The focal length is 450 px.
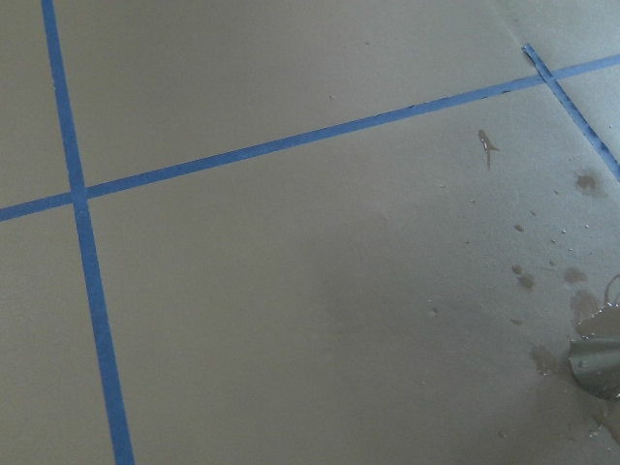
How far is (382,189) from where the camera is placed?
34.1 cm

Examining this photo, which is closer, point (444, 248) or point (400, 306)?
point (400, 306)

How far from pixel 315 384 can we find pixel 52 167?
24.4cm

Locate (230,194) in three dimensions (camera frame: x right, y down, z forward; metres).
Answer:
(-0.059, -0.030, 0.330)

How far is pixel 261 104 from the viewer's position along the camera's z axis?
36.7 cm

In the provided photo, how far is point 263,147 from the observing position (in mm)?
350

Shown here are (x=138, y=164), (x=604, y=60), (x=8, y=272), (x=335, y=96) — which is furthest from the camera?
(x=604, y=60)

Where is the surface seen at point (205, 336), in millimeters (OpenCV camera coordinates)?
(-67, 65, 286)

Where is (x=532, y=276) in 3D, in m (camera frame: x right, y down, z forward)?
(0.157, 0.029, 0.319)

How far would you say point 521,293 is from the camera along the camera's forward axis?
0.313 m

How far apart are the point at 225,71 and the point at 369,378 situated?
270mm

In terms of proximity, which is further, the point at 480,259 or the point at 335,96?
the point at 335,96

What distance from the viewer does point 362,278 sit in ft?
1.016

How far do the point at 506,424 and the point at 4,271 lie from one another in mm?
335

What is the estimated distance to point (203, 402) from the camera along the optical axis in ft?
0.887

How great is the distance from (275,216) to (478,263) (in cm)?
14.8

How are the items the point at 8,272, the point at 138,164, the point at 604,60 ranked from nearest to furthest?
the point at 8,272 < the point at 138,164 < the point at 604,60

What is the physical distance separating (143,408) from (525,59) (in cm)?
41.9

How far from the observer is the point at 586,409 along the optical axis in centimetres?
28.3

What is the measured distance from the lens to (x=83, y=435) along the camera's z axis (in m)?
0.258

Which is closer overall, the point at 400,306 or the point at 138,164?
the point at 400,306

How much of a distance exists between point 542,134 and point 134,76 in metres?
0.340

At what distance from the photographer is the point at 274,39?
15.69 inches
